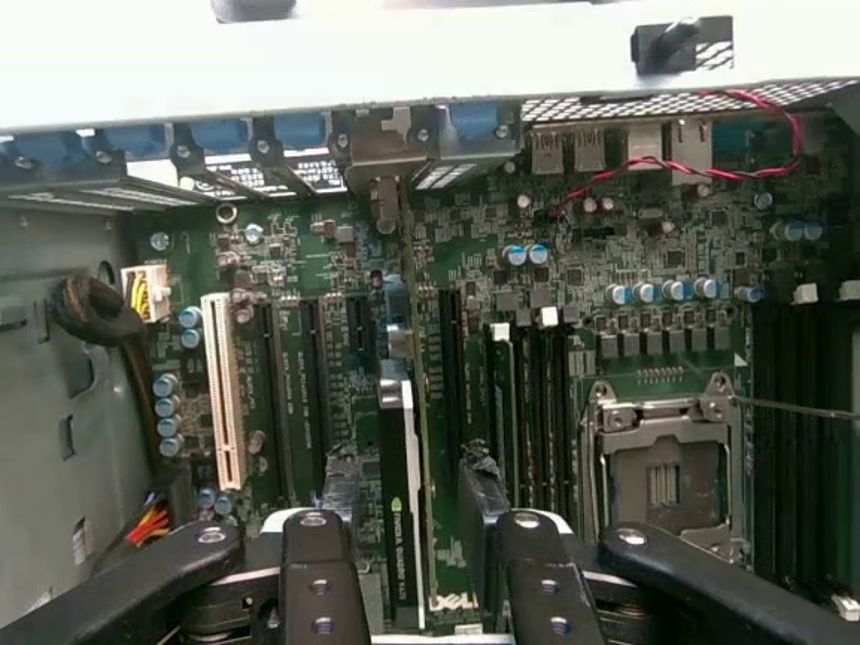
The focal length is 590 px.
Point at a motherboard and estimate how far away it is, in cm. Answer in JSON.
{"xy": [547, 340], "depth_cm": 26.0}
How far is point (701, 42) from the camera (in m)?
0.110
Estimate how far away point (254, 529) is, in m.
0.272
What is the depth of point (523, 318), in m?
0.247
